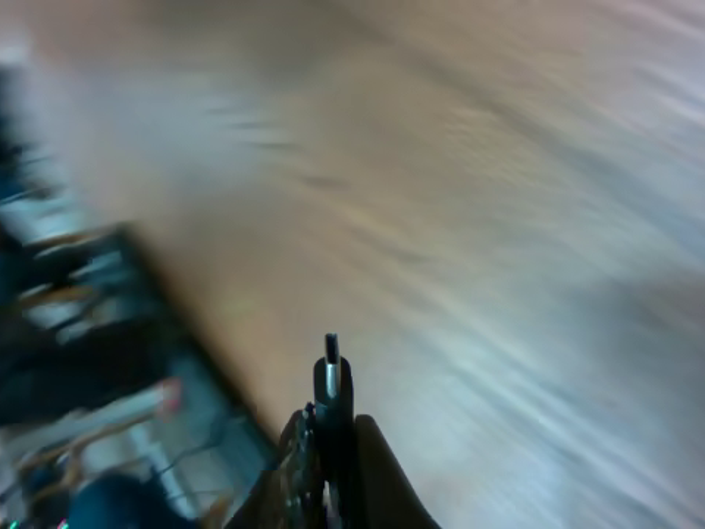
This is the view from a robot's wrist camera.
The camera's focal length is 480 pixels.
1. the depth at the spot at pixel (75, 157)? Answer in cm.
~59.1 centimeters
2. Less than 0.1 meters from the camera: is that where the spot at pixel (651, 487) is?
Nope
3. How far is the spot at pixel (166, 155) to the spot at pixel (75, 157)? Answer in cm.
~23.9 centimeters
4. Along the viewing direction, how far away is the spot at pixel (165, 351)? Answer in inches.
~16.0 inches
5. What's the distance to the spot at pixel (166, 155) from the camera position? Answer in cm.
~43.5 centimeters
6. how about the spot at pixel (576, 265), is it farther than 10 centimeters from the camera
Yep
